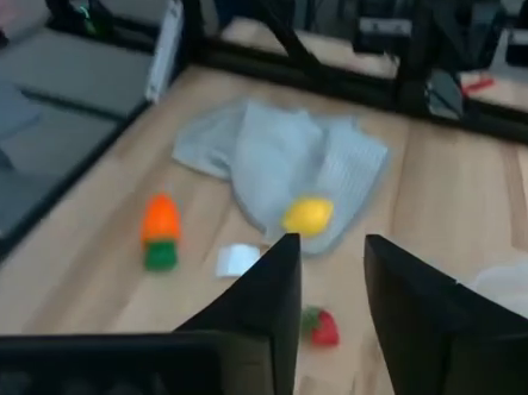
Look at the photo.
Would the yellow lemon have a smaller row number than the strawberry located at (320,324) in an image array where row 0 is the top?
Answer: yes
If the arm picks up objects in order from the left of the image to the right, which does it grab first, the strawberry located at (320,324) or the small white card located at (237,256)?
Answer: the small white card
Tap the strawberry located at (320,324) on its right side, camera view. Does the strawberry located at (320,324) end up farther or closer, relative to the small white card located at (237,256)?
Answer: closer
